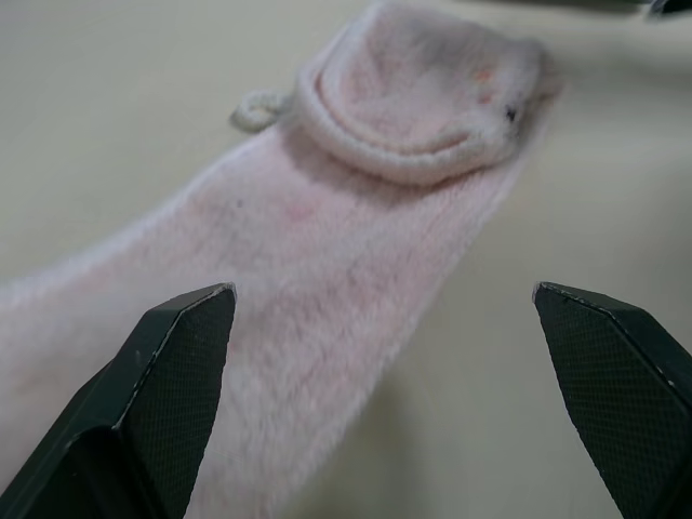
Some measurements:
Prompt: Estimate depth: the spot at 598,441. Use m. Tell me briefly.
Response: Its depth is about 0.076 m.

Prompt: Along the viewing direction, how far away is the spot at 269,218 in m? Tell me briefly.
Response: I'd estimate 0.171 m.

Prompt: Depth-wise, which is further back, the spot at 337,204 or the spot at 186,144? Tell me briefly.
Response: The spot at 186,144 is more distant.

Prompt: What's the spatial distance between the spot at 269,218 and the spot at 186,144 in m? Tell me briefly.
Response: Looks like 0.073 m.

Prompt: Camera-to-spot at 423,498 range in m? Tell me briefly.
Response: Its depth is about 0.112 m.

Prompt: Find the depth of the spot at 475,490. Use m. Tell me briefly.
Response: The camera is 0.112 m from the spot at 475,490.

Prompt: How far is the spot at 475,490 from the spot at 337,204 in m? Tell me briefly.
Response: That's roughly 0.114 m.

